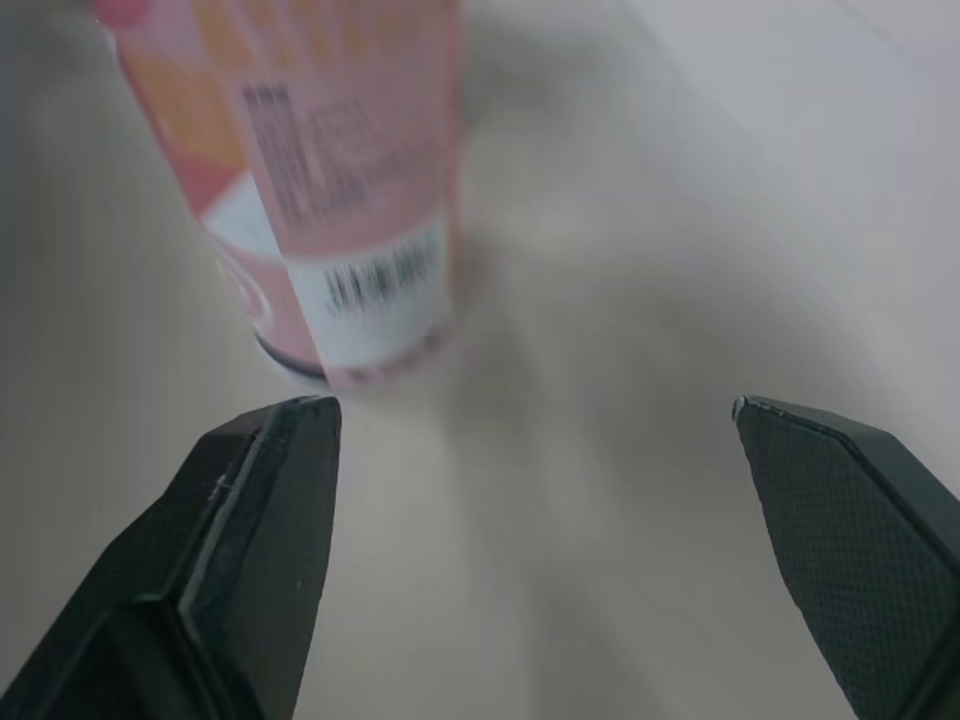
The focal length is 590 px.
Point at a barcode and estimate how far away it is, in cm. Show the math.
Location: (362, 285)
Endpoints: (331, 295), (436, 259)
Apparent span = sqrt((436 - 331)^2 + (295 - 259)^2) = 111 px
True span ≈ 2.5 cm
Depth = focal length * true span / apparent span = 590 * 2.5 / 111 = 13.3 cm
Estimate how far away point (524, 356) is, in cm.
16.0
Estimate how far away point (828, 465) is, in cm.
7.6
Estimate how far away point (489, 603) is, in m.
0.12
